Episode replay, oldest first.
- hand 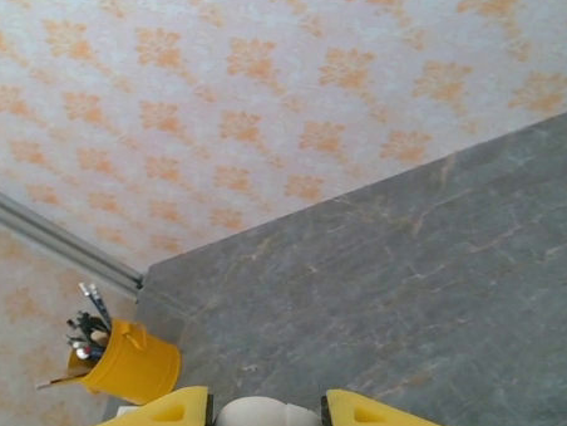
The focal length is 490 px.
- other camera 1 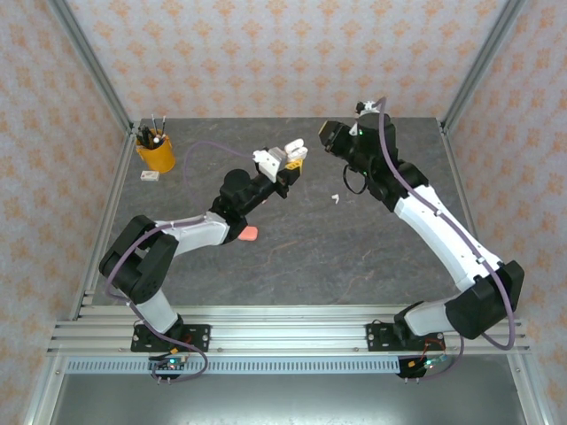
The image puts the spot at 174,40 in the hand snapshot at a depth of 486 mm.
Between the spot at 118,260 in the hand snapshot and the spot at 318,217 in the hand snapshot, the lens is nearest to the spot at 318,217 in the hand snapshot.
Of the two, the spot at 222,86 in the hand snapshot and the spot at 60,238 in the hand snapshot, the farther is the spot at 60,238 in the hand snapshot.
